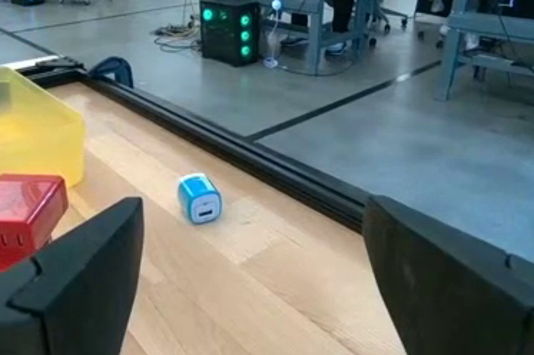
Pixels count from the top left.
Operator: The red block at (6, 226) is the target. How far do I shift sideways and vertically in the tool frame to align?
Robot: It's 13.0 cm left and 8.4 cm down in the gripper's frame.
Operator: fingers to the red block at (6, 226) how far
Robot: I'd put it at 20.4 cm.
